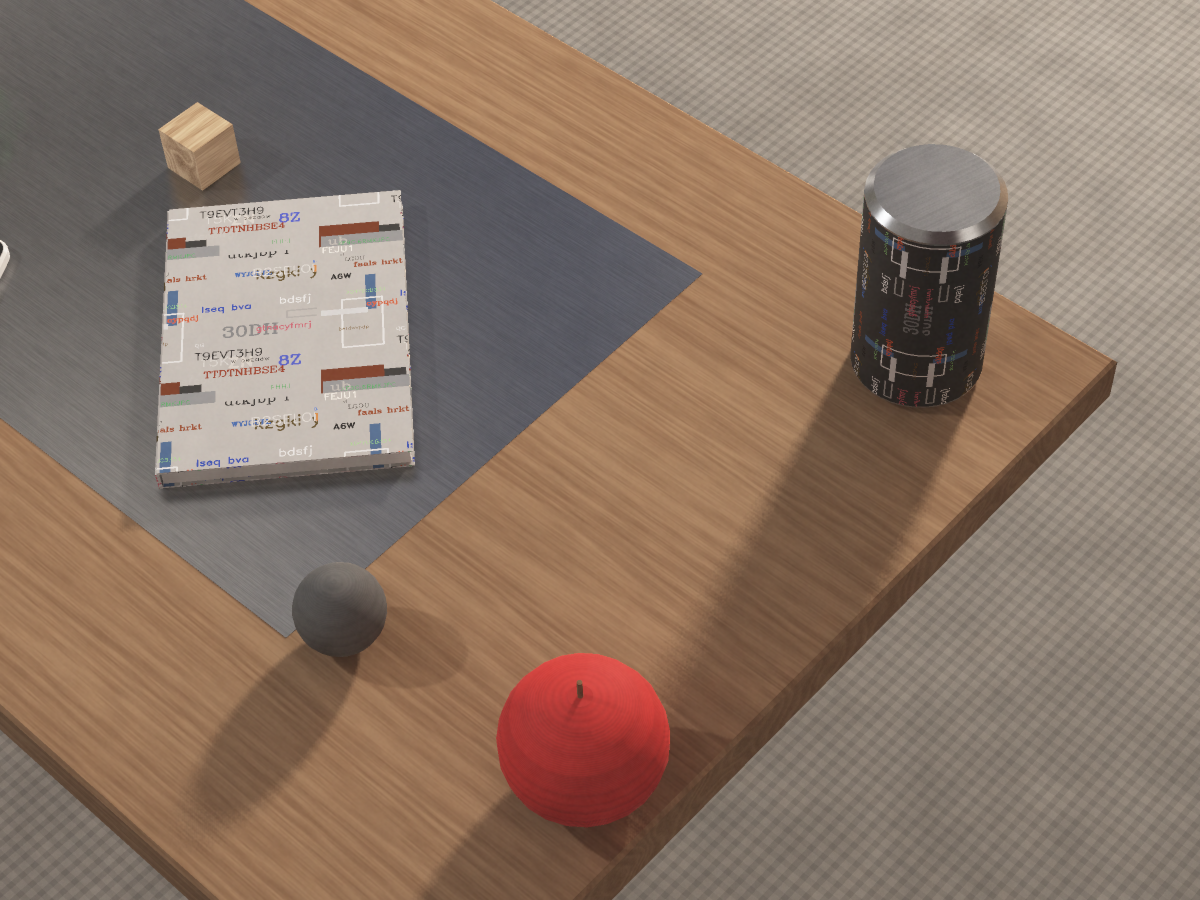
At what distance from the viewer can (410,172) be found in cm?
121.9

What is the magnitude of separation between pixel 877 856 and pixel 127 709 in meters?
0.93

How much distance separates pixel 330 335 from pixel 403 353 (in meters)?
0.04

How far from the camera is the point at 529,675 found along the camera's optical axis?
0.94 meters

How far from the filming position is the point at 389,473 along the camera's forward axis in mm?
1085

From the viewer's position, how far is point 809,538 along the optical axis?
1052mm

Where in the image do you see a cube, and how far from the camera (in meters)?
(199, 146), 1.196 meters

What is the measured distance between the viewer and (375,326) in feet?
3.71

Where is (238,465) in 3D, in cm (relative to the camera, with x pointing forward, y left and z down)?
(107.6, 17.5, 0.7)

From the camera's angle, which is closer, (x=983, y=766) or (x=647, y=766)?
(x=647, y=766)

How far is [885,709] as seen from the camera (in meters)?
1.88

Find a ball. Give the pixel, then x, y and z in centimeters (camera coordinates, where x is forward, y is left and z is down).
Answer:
(339, 609), at (98.7, 11.5, 7.1)

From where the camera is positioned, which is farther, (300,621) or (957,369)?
(957,369)

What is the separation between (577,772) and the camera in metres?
0.91

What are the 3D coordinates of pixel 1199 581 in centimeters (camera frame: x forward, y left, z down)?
(195.7, -52.7, 11.6)

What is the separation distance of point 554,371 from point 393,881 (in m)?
0.29

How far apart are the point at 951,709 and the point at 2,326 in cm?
98.8

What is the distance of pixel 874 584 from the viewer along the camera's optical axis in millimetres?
1034
